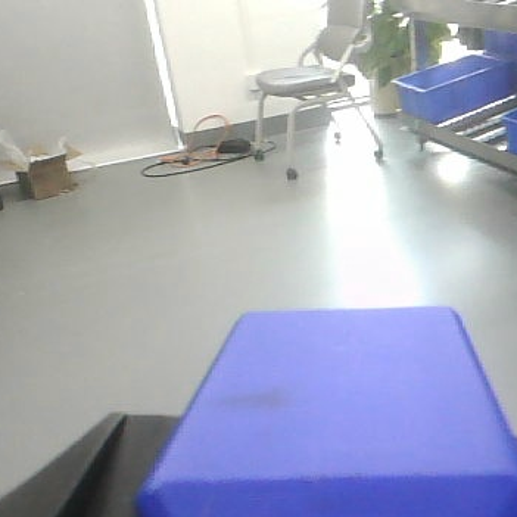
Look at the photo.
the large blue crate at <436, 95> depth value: 324.0 cm
